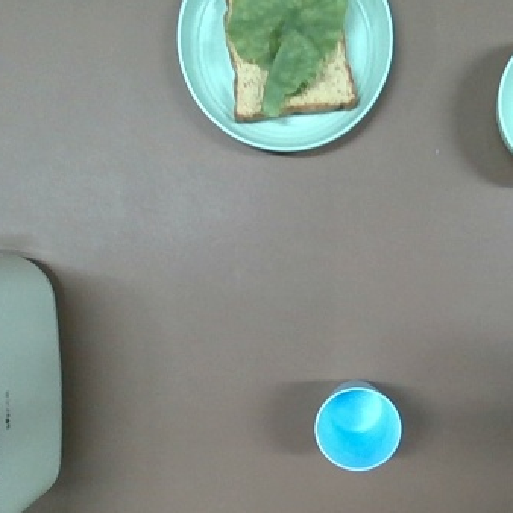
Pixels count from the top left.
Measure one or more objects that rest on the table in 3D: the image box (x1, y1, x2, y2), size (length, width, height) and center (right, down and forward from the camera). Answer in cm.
- blue cup: [314, 381, 402, 472]; [7.5, 7.1, 7.0]; [9.7, 16.3, 55.3] cm

